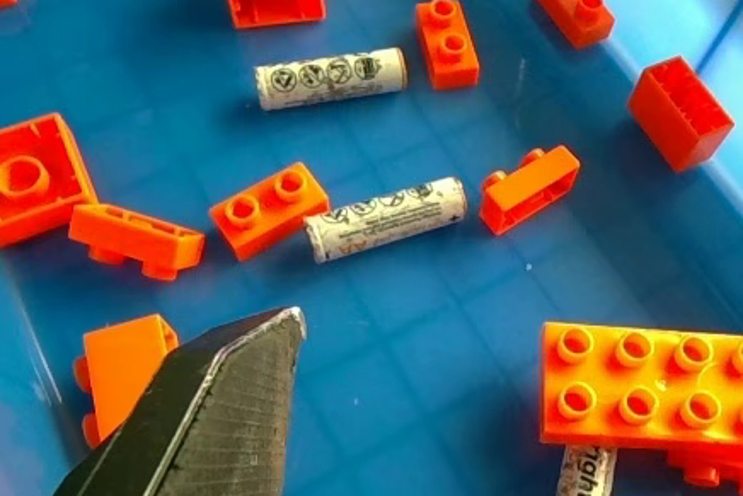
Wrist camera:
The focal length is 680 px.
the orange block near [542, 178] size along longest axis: 0.03m
